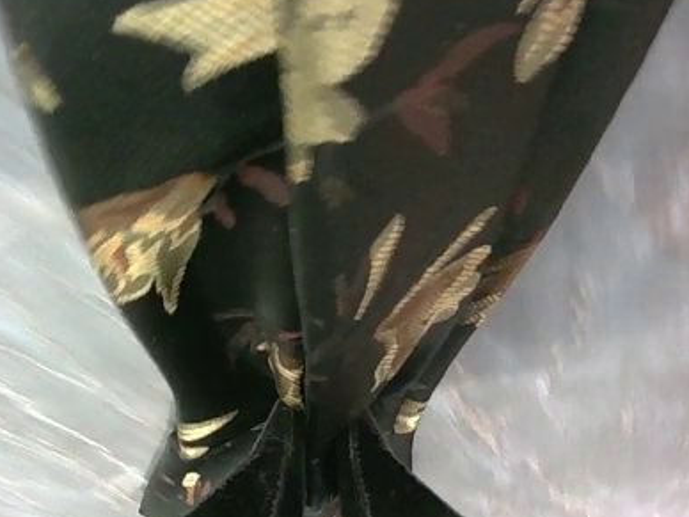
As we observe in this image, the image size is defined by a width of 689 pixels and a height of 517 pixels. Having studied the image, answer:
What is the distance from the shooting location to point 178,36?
0.248ft

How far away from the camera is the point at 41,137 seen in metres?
0.086

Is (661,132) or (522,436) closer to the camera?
(661,132)

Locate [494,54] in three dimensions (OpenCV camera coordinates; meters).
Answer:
(0.017, -0.023, 0.080)

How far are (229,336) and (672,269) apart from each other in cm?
7.9

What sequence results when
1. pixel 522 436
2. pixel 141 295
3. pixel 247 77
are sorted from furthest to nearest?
pixel 522 436
pixel 141 295
pixel 247 77

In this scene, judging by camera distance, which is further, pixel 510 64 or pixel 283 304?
pixel 283 304

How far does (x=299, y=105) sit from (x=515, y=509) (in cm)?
18.9

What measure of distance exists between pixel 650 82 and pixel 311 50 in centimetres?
4.5

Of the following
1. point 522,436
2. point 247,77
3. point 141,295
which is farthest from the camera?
point 522,436

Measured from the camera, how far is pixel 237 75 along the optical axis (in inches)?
3.14

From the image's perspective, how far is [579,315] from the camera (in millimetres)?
133

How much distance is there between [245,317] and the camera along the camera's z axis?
11.1 centimetres

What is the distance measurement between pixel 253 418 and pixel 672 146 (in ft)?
0.283

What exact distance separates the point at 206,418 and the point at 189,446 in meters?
0.013

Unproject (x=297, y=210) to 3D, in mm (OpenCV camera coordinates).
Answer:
(-6, -6, 91)

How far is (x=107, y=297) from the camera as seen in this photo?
11.5cm

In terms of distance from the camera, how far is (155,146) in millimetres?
85

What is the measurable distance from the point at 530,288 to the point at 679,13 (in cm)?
5.4

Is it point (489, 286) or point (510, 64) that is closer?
point (510, 64)

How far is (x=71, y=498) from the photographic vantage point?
18.2cm

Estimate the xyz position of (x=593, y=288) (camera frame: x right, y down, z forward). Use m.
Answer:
(0.045, 0.006, 0.126)

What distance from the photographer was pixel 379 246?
0.095 metres
